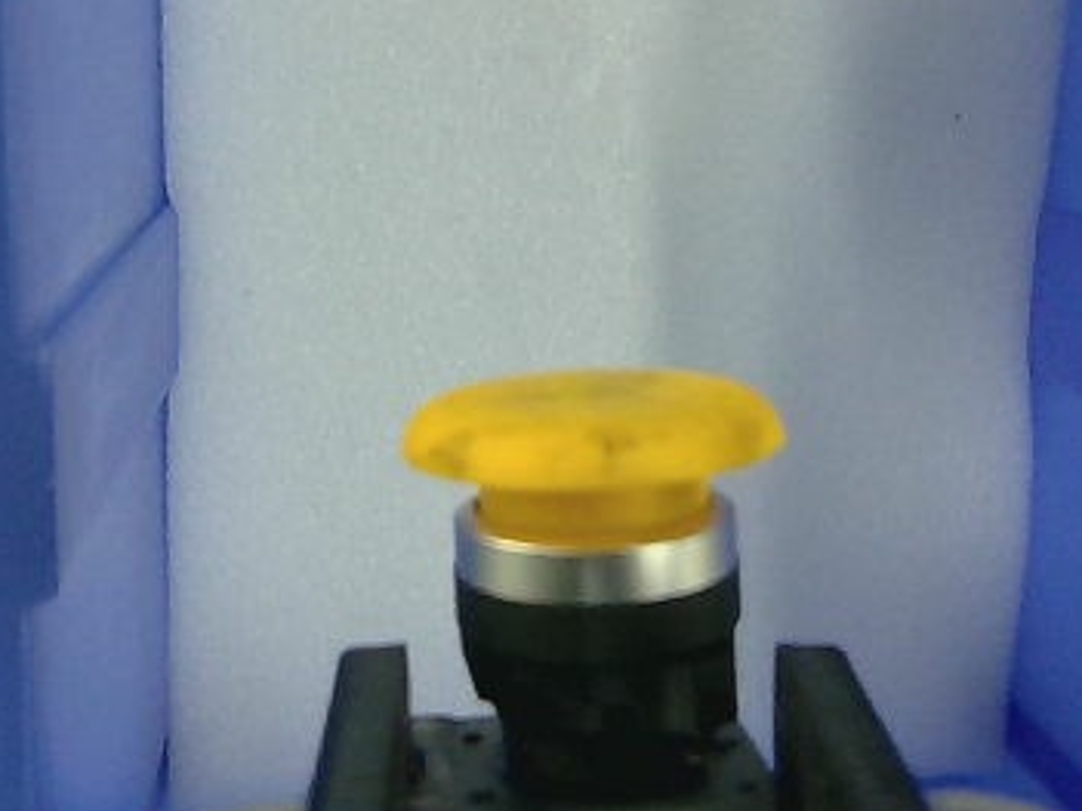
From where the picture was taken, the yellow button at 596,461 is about 14.9 centimetres away.
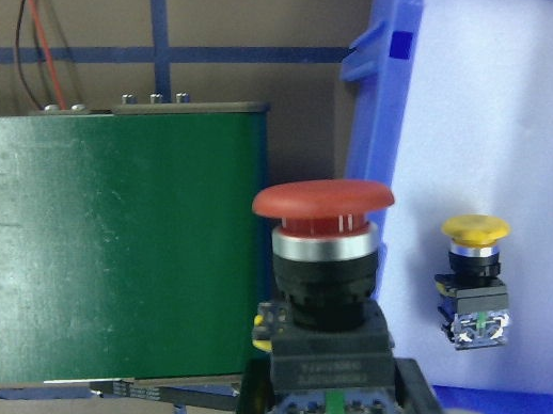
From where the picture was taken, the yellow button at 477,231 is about 29.0 centimetres away.
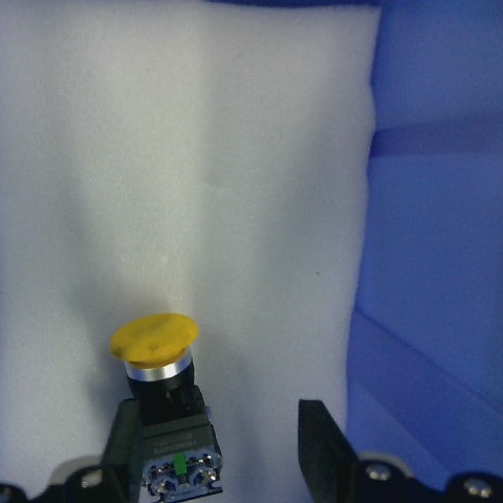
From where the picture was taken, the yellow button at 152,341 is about 20.4 centimetres away.
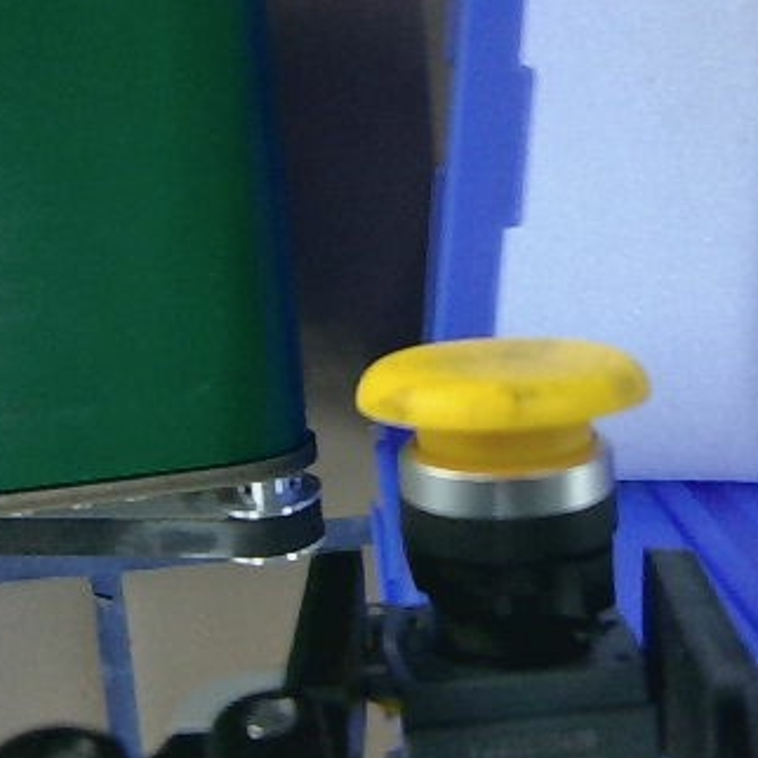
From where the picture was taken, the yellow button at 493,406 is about 14.7 centimetres away.
